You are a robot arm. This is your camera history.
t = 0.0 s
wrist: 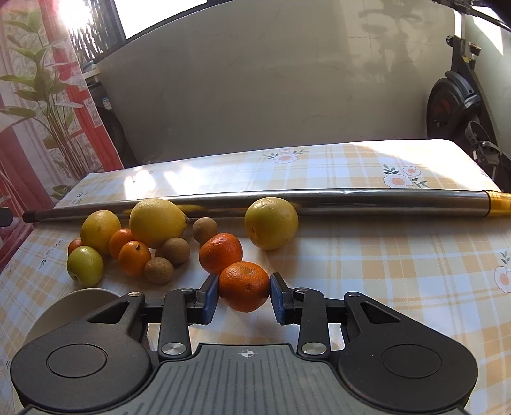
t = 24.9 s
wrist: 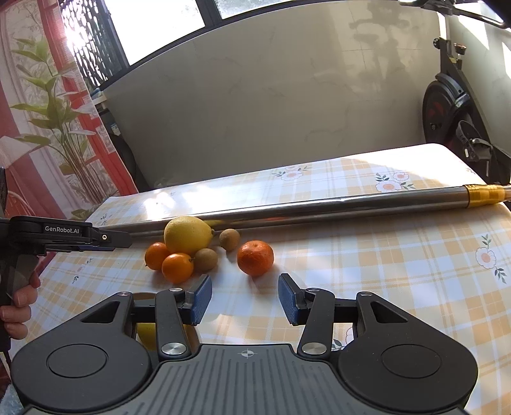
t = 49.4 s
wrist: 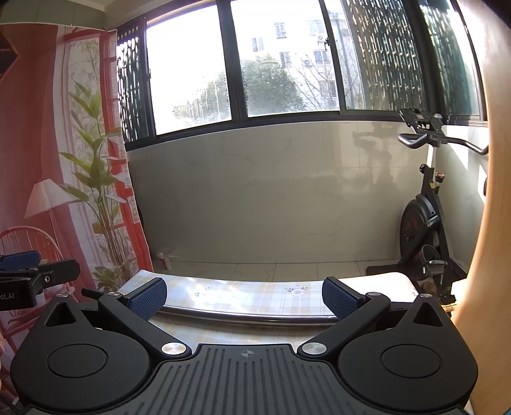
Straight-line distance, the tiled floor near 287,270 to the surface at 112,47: 1837mm.
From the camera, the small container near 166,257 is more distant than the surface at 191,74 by 327mm.
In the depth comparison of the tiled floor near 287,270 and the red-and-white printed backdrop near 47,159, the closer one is the red-and-white printed backdrop.
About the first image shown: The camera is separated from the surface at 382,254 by 183mm.
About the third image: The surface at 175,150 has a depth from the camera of 1663mm.
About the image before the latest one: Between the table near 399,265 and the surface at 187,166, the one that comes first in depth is the table near 399,265.
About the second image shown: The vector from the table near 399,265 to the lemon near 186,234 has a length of 244mm.
